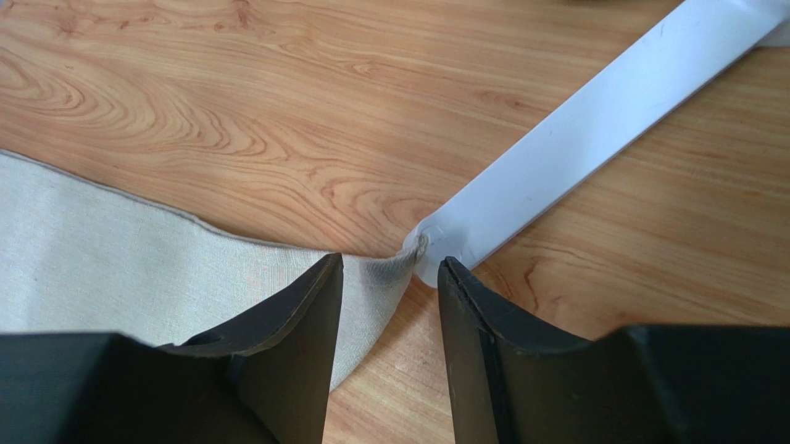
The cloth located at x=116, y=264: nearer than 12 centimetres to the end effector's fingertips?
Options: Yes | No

No

